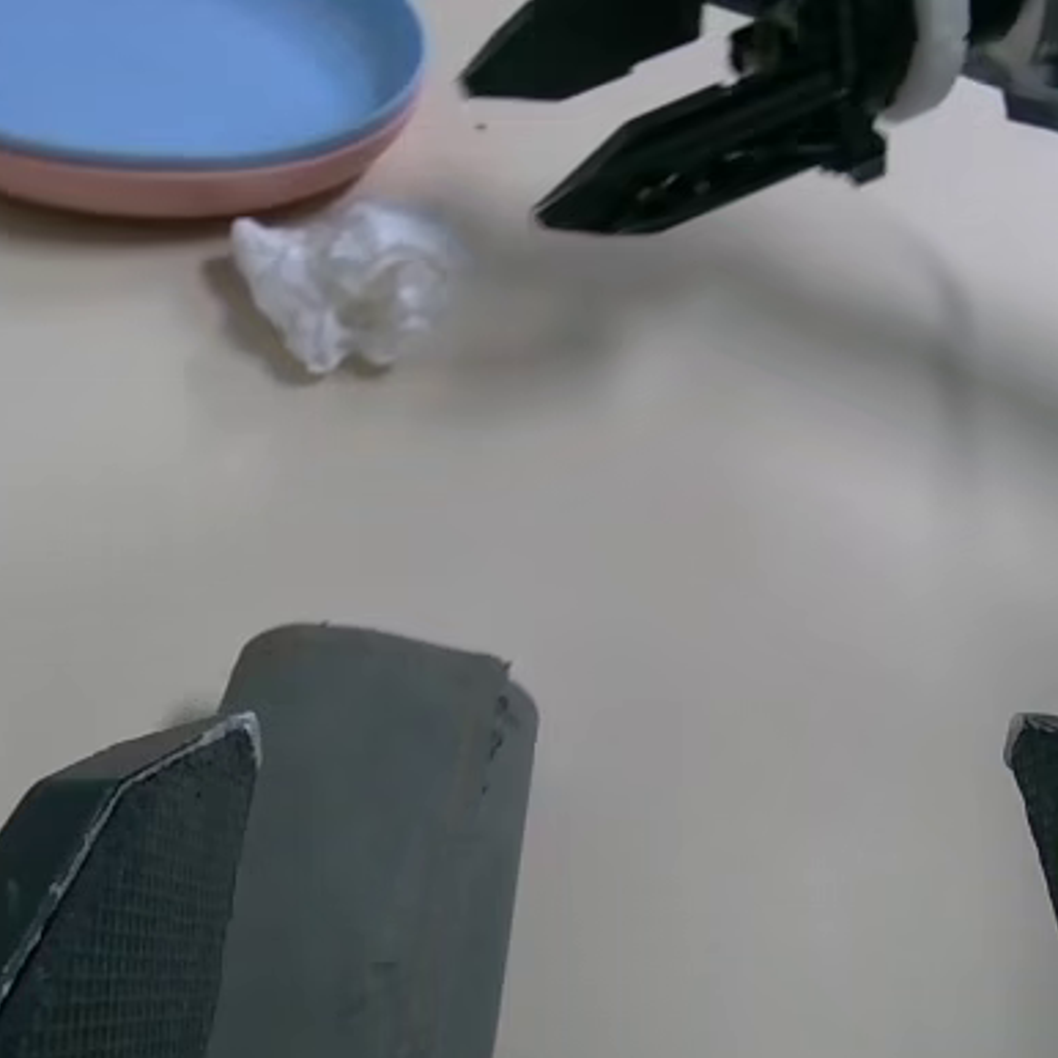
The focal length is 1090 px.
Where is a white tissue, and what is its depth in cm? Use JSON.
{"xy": [354, 283], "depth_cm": 29.8}
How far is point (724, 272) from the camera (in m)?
0.367
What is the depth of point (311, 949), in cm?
16.8
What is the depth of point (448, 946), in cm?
17.4
